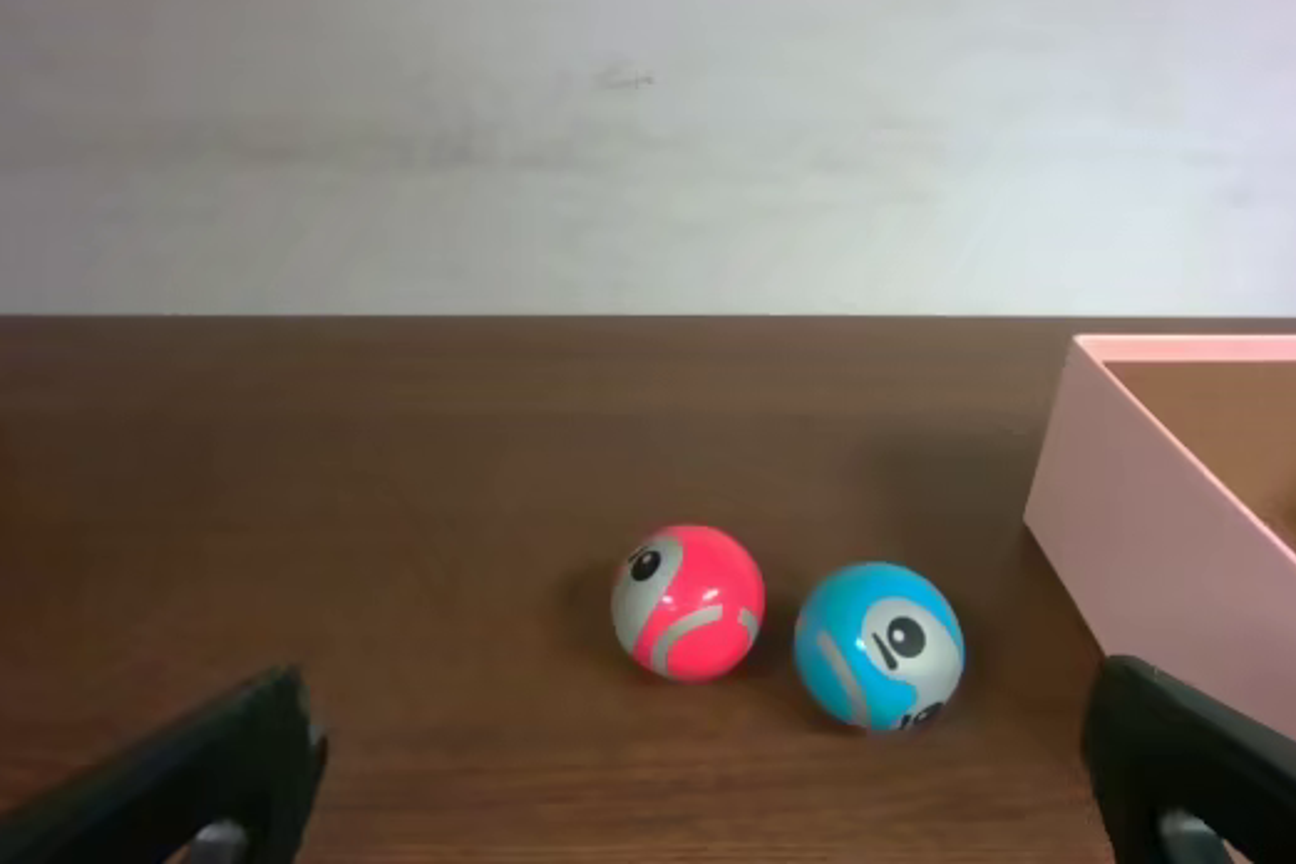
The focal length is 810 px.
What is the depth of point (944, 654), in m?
0.27
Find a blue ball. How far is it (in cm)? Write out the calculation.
Pixel: (882, 649)
Edge pixels: (795, 646), (964, 646)
Size in pixels = 964 − 795 = 169 px
Physical size ≈ 5.7 cm
Depth = focal length × physical size ÷ size in pixels = 810 × 5.7 ÷ 169 = 27.3 cm
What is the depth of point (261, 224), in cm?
58.1
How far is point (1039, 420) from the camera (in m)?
0.49
